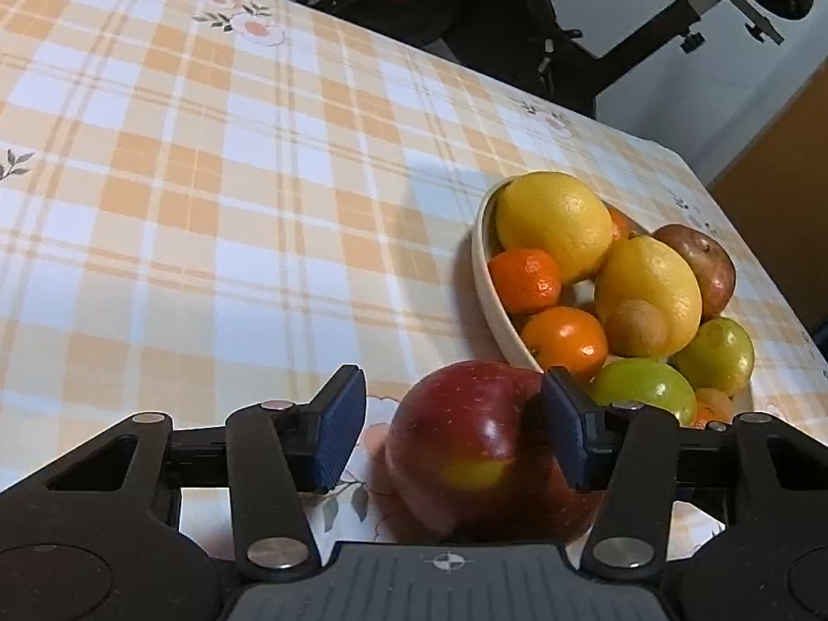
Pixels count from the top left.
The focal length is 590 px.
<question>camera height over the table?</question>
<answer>about 16.4 centimeters</answer>
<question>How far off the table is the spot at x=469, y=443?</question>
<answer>about 5.7 centimeters</answer>
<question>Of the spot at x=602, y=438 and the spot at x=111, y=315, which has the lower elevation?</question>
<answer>the spot at x=111, y=315</answer>
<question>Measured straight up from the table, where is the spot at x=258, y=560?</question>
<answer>about 9.6 centimeters</answer>
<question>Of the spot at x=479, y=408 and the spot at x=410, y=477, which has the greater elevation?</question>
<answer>the spot at x=479, y=408</answer>
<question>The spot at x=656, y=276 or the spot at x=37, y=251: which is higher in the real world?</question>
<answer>the spot at x=656, y=276</answer>
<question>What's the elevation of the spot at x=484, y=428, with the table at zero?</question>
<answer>about 6.0 centimeters</answer>
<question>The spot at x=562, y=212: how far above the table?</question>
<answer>about 4.9 centimeters</answer>
